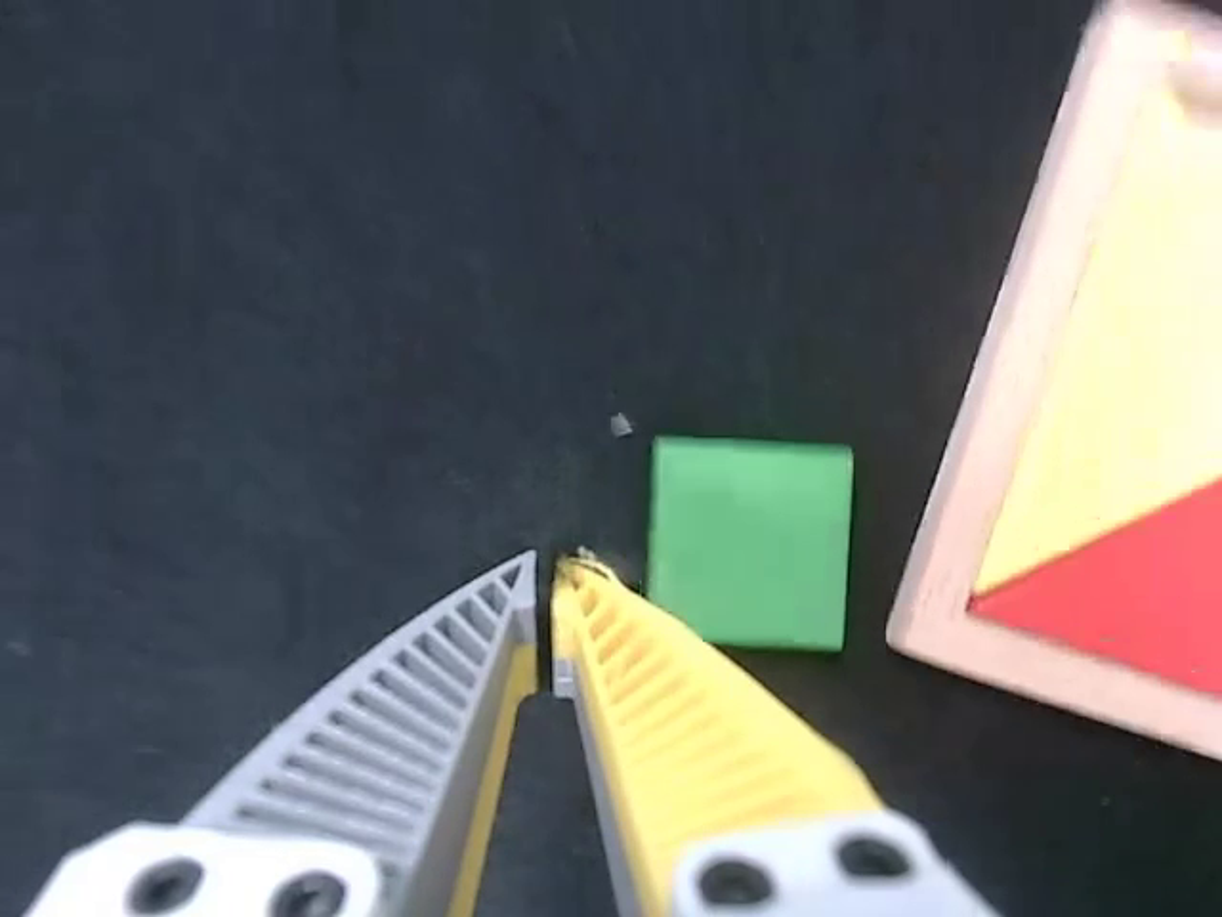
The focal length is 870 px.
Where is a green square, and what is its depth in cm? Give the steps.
Pixel: (749, 530)
Endpoints: (744, 644), (754, 442)
Span in pixels = √((754 - 744)² + (644 - 442)²) = 202 px
Physical span ≈ 3.6 cm
Depth = focal length · physical span / span in pixels = 870 · 3.6 / 202 = 15.5 cm
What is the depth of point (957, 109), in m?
0.16
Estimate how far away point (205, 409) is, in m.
0.17
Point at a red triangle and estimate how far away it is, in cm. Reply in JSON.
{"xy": [1135, 597], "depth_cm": 16.0}
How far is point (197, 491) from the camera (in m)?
0.17
